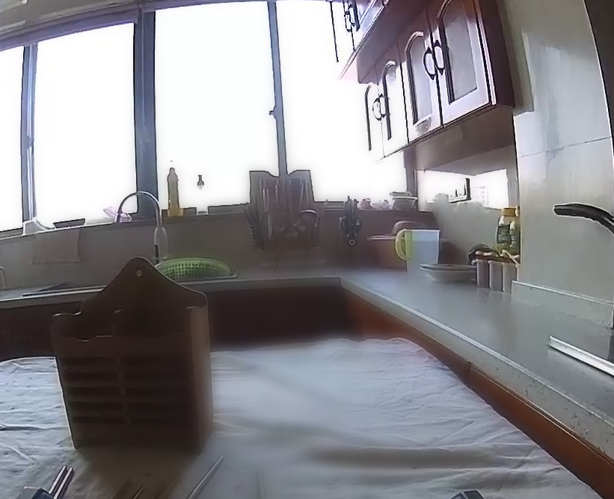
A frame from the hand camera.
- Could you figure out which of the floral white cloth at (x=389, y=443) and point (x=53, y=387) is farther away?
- Point (x=53, y=387)
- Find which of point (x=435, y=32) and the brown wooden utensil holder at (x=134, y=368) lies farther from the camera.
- Point (x=435, y=32)
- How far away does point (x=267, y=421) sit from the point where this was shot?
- 46.3 cm
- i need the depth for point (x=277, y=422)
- 45.5 cm
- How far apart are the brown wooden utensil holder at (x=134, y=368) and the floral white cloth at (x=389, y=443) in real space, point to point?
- 25.2 cm
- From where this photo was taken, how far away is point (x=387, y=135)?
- 181.7 cm
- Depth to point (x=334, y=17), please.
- 201.5 cm
